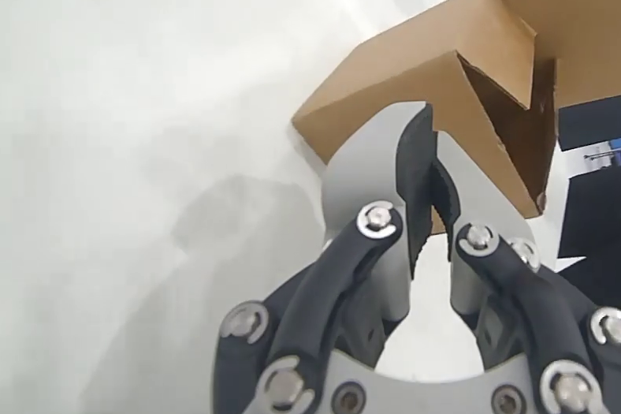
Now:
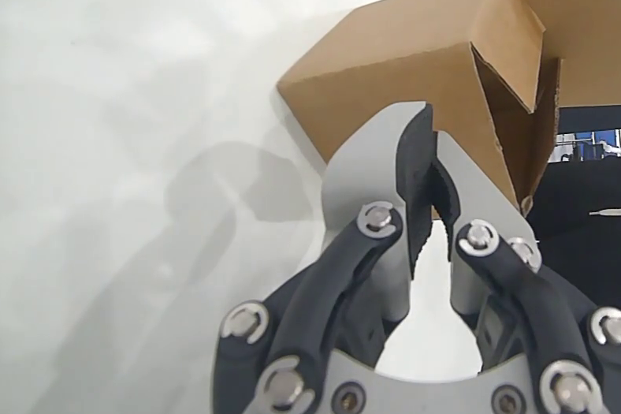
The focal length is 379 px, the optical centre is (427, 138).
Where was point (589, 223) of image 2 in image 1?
out of view
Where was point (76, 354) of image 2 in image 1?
[118, 380]
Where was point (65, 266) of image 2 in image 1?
[104, 298]
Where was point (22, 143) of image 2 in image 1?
[62, 188]
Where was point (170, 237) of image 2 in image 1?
[200, 267]
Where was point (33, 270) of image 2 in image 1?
[76, 302]
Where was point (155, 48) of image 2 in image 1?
[174, 98]
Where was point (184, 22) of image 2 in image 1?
[197, 73]
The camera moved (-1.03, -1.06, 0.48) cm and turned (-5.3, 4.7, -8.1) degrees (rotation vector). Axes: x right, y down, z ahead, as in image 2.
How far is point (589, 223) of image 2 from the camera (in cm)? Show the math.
Same point in image 1: out of view, so can't triangulate
Depth by eye ≈ 73.4 cm
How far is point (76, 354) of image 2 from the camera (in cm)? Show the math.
Same point in image 1: (118, 380)
Lens distortion: too large to triangulate
Depth by eye ≈ 8.7 cm
